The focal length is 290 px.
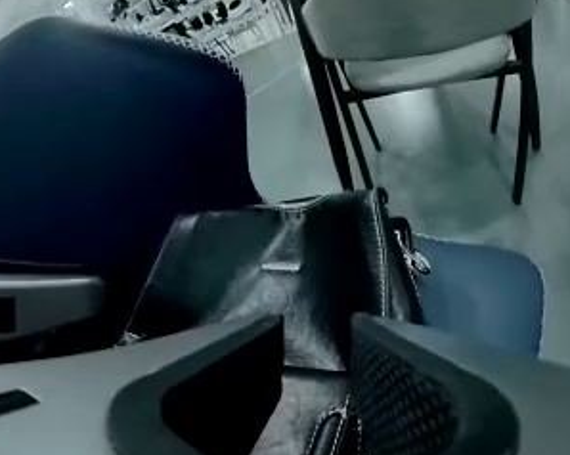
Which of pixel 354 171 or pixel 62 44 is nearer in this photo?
pixel 62 44

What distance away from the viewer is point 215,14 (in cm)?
268.8

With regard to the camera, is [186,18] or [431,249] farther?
[186,18]

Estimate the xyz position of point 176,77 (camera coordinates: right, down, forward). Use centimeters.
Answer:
(-12.3, -16.0, 28.3)

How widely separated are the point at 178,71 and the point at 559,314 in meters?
0.851

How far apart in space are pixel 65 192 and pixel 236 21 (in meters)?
3.397

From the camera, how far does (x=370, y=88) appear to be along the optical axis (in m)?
0.581

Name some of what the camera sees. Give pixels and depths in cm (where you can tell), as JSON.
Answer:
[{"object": "blue seat", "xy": [479, 287], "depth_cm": 25.4}, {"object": "bag", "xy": [278, 257]}]

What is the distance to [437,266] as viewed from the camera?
28.9 cm

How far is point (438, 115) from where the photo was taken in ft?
3.301

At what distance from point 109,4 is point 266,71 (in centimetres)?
254.2

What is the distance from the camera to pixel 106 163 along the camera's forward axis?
28.9 centimetres

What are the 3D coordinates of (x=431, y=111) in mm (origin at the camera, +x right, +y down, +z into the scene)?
(609, -470, 1039)

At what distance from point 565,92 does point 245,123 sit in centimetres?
129.1

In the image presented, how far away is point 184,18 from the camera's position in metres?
2.654

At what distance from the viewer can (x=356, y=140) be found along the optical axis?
71.3 centimetres

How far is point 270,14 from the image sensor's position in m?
2.773

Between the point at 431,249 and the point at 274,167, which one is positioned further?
the point at 274,167
